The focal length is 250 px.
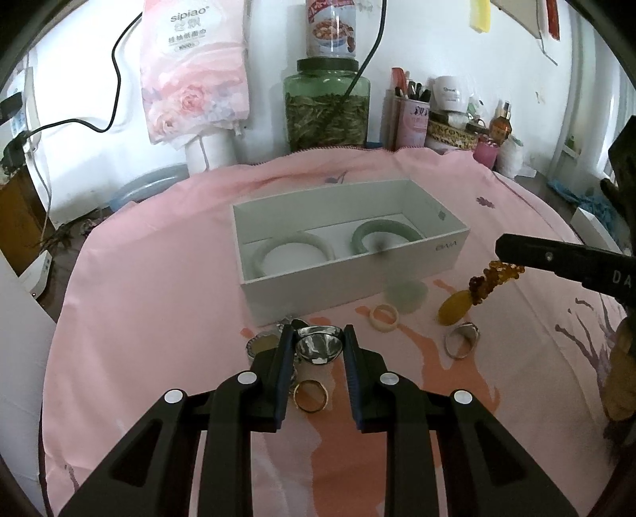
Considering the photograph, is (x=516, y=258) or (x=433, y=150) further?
(x=433, y=150)

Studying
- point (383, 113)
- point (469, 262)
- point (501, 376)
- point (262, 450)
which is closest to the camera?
point (262, 450)

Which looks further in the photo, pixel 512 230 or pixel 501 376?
pixel 512 230

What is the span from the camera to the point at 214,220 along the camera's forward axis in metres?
0.248

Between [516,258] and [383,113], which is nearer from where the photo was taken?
[516,258]

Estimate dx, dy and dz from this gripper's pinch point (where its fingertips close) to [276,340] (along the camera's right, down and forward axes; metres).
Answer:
(-0.027, 0.011, 0.023)

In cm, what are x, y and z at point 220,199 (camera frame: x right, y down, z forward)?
(-11.5, -8.3, 26.2)

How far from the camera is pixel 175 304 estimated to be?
6.89 inches

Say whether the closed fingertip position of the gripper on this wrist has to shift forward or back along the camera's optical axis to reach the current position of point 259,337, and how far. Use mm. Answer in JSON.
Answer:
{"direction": "forward", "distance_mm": 26}

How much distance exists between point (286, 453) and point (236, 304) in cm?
11.3

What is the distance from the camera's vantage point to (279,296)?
150mm

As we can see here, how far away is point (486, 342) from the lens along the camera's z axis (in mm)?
153

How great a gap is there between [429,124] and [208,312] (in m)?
0.436

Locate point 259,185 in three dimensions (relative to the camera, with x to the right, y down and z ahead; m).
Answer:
(-0.069, -0.098, 0.265)

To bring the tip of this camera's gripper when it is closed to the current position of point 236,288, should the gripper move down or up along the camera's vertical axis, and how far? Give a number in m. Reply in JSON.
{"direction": "up", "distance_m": 0.020}

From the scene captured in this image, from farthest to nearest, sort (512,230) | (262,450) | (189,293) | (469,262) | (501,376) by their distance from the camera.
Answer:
(512,230)
(469,262)
(189,293)
(501,376)
(262,450)

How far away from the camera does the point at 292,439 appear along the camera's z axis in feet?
0.374

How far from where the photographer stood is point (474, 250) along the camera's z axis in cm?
22.5

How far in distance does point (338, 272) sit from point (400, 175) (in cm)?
25.7

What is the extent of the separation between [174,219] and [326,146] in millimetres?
218

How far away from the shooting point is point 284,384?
0.267ft

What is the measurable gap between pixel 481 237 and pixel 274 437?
0.284m

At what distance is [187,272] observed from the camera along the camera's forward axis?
0.199m

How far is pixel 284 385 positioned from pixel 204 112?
0.279 metres

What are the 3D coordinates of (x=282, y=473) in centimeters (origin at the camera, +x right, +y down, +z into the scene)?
(-2.0, 11.2, 9.9)

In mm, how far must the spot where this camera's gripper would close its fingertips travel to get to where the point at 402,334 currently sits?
69

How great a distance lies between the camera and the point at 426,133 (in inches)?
14.02
